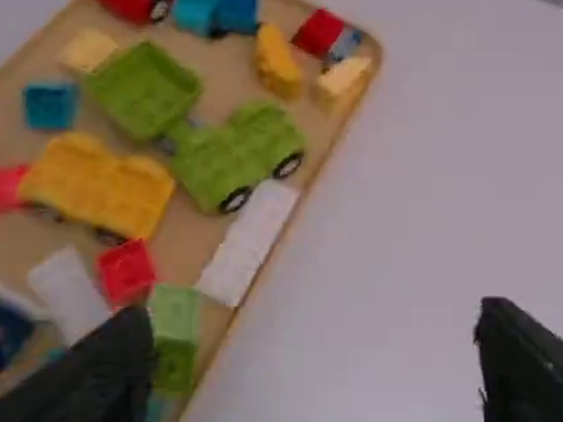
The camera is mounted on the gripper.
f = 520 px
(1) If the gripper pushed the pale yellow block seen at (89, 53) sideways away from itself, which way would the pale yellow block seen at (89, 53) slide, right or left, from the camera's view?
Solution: left
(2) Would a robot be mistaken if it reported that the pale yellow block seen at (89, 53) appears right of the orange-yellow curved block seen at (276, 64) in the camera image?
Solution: yes
